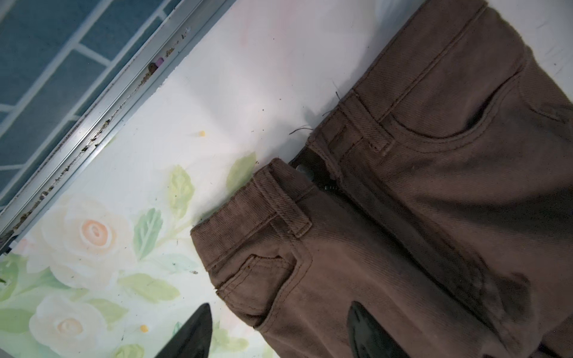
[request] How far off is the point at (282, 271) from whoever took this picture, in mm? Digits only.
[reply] 164
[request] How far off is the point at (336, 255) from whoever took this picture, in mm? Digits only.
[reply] 142
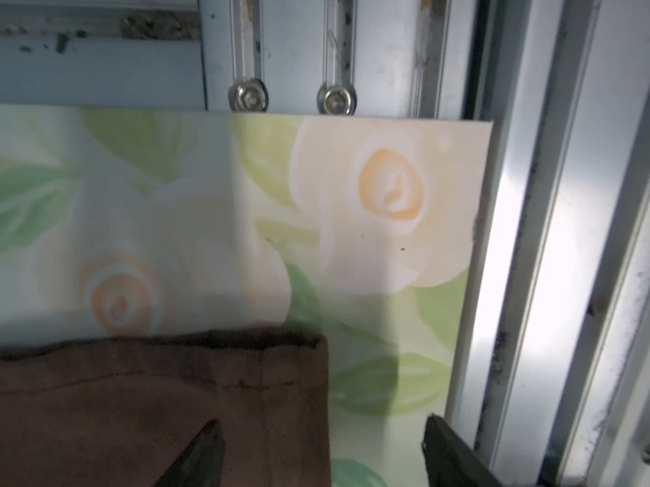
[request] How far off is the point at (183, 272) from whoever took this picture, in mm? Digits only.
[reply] 101
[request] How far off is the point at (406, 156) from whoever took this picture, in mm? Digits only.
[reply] 96
